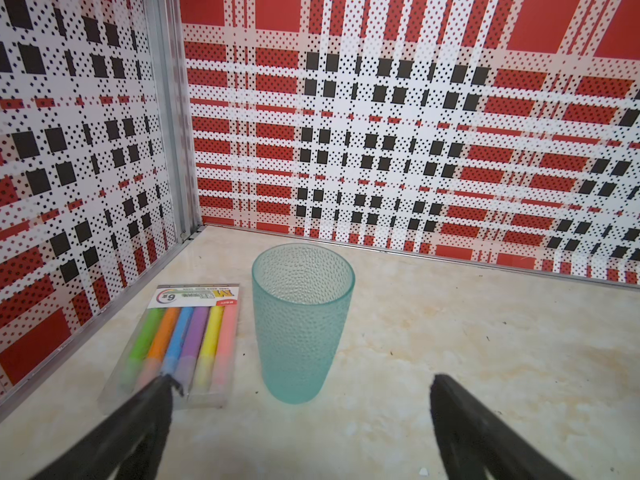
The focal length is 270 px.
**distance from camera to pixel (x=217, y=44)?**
about 40.5 centimeters

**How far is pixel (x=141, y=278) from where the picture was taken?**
about 42.2 centimeters

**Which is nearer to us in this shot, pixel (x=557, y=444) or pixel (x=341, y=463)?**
pixel (x=341, y=463)

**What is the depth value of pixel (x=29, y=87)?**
about 23.4 centimeters

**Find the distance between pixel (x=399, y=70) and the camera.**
about 41.9 centimeters

